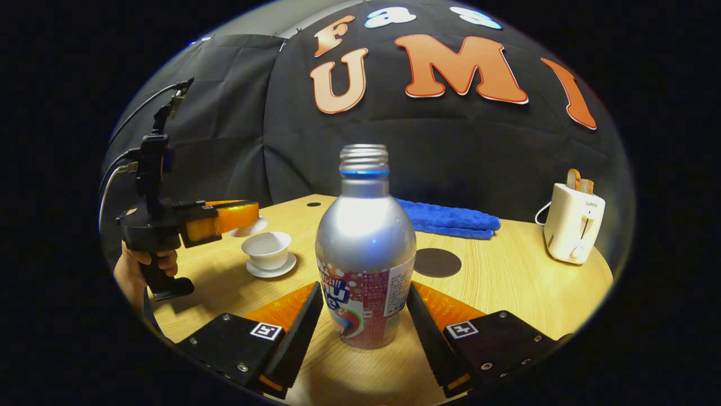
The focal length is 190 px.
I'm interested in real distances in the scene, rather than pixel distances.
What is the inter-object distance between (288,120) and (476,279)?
92.5 centimetres

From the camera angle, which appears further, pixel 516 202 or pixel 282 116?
pixel 282 116

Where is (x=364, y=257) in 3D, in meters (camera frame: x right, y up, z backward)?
(0.001, -0.028, -0.086)

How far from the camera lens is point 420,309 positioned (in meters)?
0.10

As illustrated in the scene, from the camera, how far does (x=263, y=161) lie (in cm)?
80.8

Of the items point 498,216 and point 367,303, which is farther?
point 498,216

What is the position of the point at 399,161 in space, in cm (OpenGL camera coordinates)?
(11.6, 16.3, -54.4)

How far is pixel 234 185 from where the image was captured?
72.3cm

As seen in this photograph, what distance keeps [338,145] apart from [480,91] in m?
0.53

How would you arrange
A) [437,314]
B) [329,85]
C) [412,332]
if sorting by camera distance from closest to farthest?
[437,314]
[412,332]
[329,85]

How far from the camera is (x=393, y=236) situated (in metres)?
0.09

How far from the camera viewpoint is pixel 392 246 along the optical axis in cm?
9.0

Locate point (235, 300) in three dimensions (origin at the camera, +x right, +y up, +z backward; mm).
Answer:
(-193, -161, -189)

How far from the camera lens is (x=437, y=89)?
0.38 metres

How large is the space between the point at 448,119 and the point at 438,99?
2.83 inches

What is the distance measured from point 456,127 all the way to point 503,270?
1.368 feet

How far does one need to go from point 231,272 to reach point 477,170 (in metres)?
0.65

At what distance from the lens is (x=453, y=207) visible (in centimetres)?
51.0

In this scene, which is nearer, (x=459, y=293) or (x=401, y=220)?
(x=401, y=220)

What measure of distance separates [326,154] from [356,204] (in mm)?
646

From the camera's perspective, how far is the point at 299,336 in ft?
0.24

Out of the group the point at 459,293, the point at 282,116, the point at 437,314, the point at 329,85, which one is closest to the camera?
the point at 437,314

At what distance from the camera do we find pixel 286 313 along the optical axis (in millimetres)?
91
